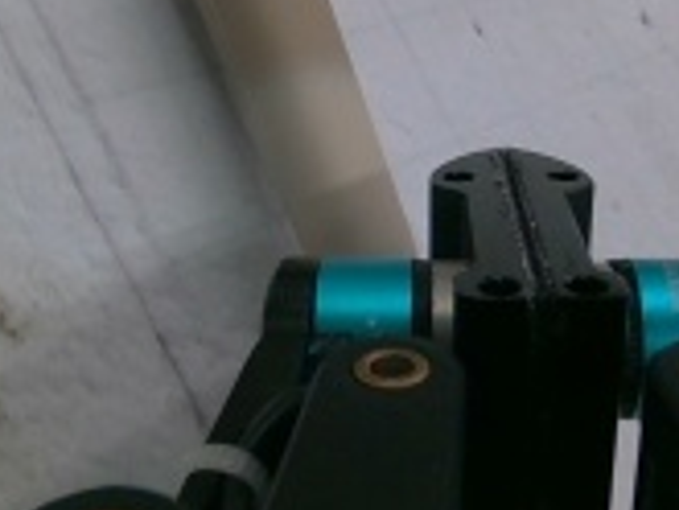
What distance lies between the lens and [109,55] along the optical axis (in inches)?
4.78

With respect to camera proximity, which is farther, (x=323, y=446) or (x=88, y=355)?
(x=88, y=355)

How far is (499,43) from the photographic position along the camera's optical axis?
16.8 cm

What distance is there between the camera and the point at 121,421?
107 mm

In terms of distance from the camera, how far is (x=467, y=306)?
0.077 m

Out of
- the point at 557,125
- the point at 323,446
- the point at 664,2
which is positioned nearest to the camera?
the point at 323,446

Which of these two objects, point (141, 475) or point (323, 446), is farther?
point (141, 475)

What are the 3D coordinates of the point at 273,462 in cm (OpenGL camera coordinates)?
(-0.5, -1.6, -7.1)

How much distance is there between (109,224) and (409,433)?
6.3cm

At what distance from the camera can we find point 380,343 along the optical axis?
0.240 feet

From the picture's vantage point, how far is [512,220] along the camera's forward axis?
9.0 cm

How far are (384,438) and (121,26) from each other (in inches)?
3.24

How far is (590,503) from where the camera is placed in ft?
0.265

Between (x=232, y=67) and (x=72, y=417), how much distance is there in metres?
0.046

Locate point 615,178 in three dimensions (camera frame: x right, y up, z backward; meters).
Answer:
(0.055, 0.015, -0.174)

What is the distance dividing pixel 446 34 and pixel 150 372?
84 mm

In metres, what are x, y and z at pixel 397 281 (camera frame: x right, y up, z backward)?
(0.005, -0.002, -0.083)

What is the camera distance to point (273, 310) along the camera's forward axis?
0.082m

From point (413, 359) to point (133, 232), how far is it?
0.055 meters

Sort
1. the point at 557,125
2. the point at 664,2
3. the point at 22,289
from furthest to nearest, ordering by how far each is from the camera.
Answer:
the point at 664,2, the point at 557,125, the point at 22,289

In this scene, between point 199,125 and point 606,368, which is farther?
point 199,125

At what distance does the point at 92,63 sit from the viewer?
120 millimetres
